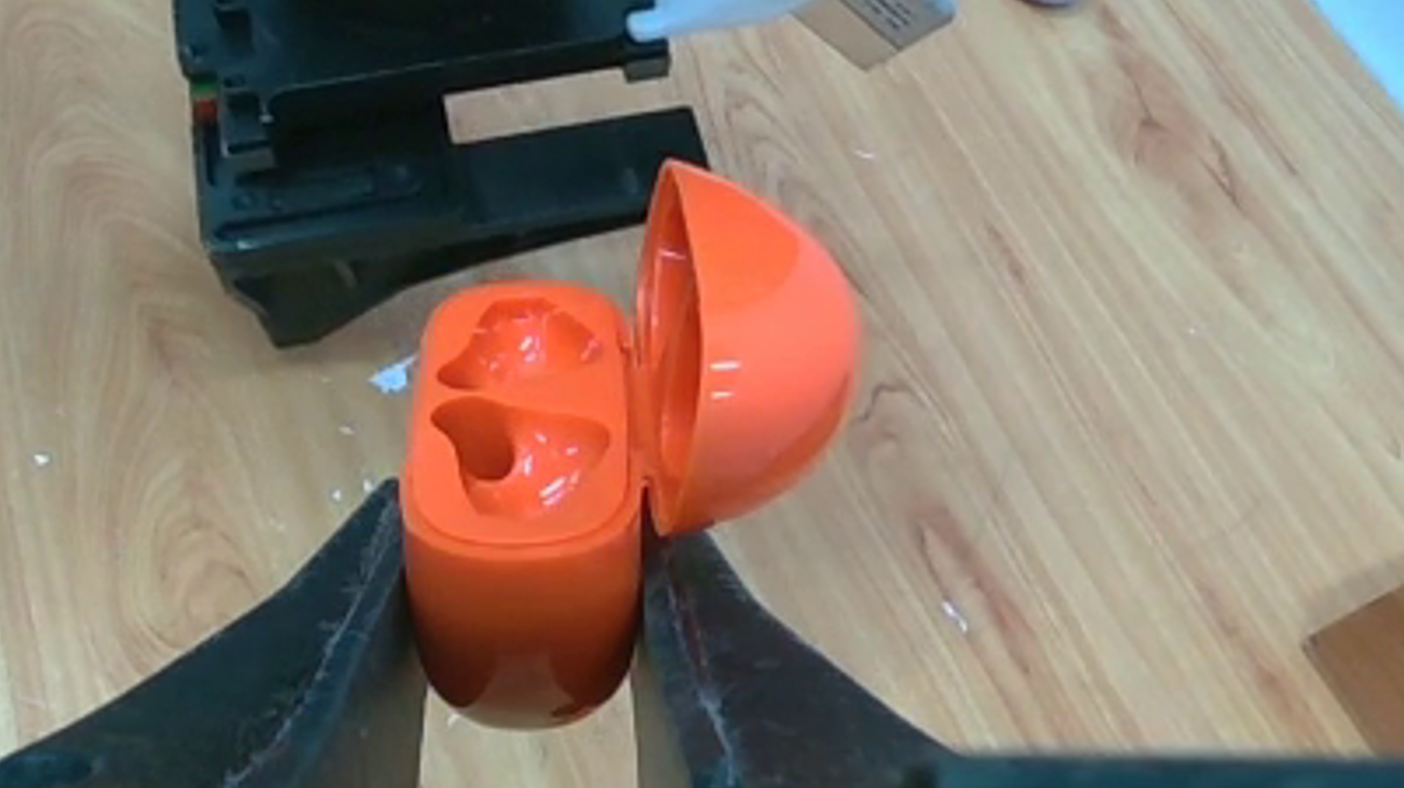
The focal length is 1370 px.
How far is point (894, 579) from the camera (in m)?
0.360
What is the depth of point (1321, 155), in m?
0.546
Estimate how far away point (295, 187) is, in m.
0.262
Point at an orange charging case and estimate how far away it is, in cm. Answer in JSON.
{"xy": [568, 418], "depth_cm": 12.2}
